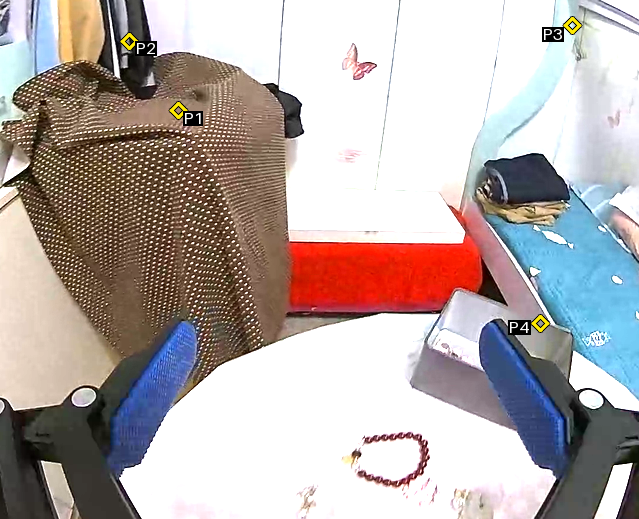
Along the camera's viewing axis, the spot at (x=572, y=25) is 93.0 cm out.
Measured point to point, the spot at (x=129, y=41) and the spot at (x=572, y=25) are 160.2 cm apart.
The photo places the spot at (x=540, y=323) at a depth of 32.2 cm.
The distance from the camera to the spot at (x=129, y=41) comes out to 84.2 cm.
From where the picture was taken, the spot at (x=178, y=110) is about 63.2 cm away.
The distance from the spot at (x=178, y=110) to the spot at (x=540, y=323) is 69.4 cm.
